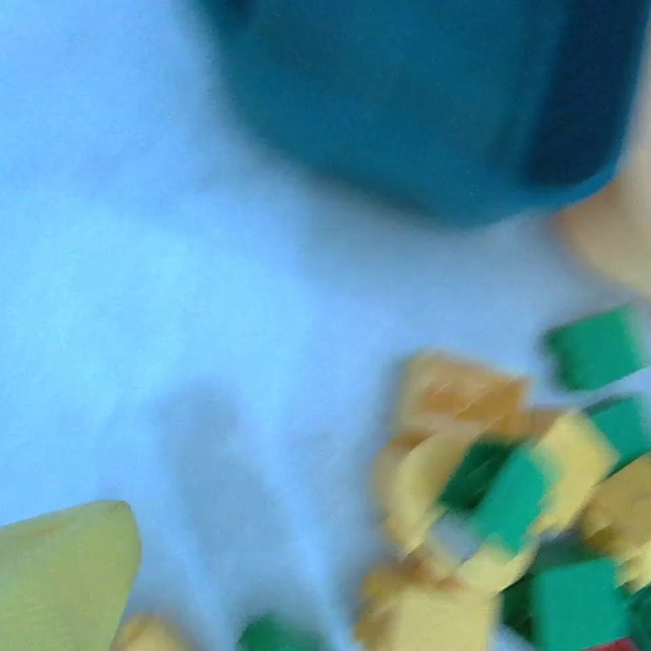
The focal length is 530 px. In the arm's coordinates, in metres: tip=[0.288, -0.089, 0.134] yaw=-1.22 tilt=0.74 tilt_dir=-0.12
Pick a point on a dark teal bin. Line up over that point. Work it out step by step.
Dark teal bin: pixel (471, 111)
Where the gripper would land: (279, 475)
Gap right in the picture ~ 0.082 m
Gap up in the picture ~ 0.165 m
Picture right, in the arm's axes = (cos(yaw), sin(yaw)) = (cos(-1.22), sin(-1.22)) = (0.344, -0.939)
Picture up, in the arm's axes = (-sin(yaw), cos(yaw)) = (0.939, 0.344)
Move = gap right * picture right + gap up * picture up = 0.082 * (0.344, -0.939) + 0.165 * (0.939, 0.344) = (0.183, -0.020) m
Goal = tip + move = (0.288, -0.089) + (0.183, -0.020) = (0.471, -0.109) m
Length of the move = sqrt(0.183**2 + (-0.020)**2) = 0.184 m
Already lined up (within 0.02 m)? 0.184 >= 0.02, so no
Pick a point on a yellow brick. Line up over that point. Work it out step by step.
Yellow brick: pixel (628, 516)
Where the gripper would land: (279, 475)
Gap right in the picture ~ 0.135 m
Gap up in the picture ~ -0.018 m
Picture right, in the arm's axes = (cos(yaw), sin(yaw)) = (cos(-1.22), sin(-1.22)) = (0.344, -0.939)
Picture up, in the arm's axes = (-sin(yaw), cos(yaw)) = (0.939, 0.344)
Move = gap right * picture right + gap up * picture up = 0.135 * (0.344, -0.939) + (-0.018) * (0.939, 0.344) = (0.030, -0.133) m
Goal = tip + move = (0.288, -0.089) + (0.030, -0.133) = (0.318, -0.222) m
Length of the move = sqrt(0.030**2 + (-0.133)**2) = 0.136 m
Already lined up (within 0.02 m)? 0.136 >= 0.02, so no
